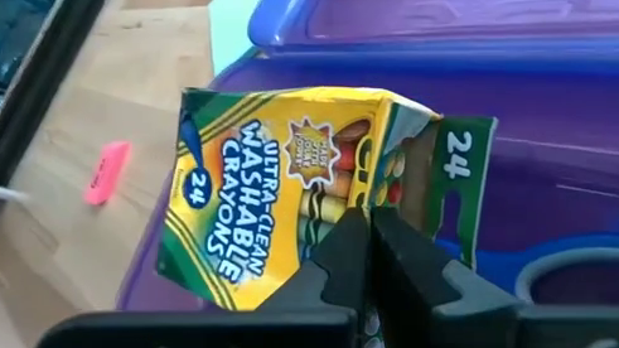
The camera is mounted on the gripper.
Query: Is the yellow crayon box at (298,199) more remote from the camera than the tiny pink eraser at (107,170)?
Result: no
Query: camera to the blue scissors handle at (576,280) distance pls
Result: around 0.117 meters
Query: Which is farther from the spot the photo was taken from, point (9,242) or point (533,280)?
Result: point (9,242)
